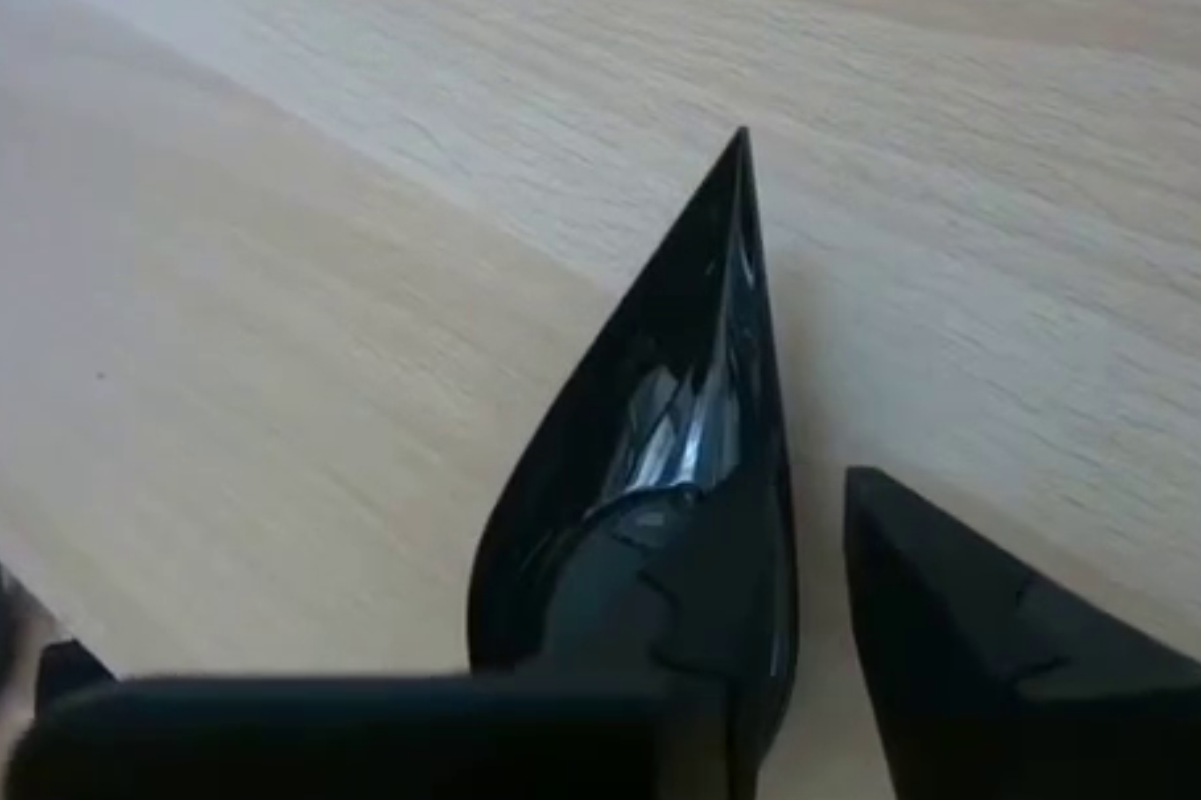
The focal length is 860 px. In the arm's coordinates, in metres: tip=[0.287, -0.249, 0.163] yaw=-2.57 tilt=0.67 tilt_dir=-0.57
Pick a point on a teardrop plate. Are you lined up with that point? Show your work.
Teardrop plate: at (658, 471)
Spot straight below the gripper: (835, 506)
Error right in the picture ≈ -0.018 m
Error up in the picture ≈ 0.003 m
Picture right, in the arm's axes = (cos(yaw), sin(yaw)) = (cos(-2.57), sin(-2.57)) = (-0.841, -0.541)
Picture up, in the arm's axes = (-sin(yaw), cos(yaw)) = (0.541, -0.841)
Move = error right × picture right + error up × picture up = -0.018 × (-0.841, -0.541) + 0.003 × (0.541, -0.841) = (0.017, 0.007) m
Goal = tip + move = (0.287, -0.249) + (0.017, 0.007) = (0.304, -0.242) m
Length of the move = √(0.017² + 0.007²) = 0.018 m
Lined up (within 0.02 m)? 0.018 < 0.02, so yes
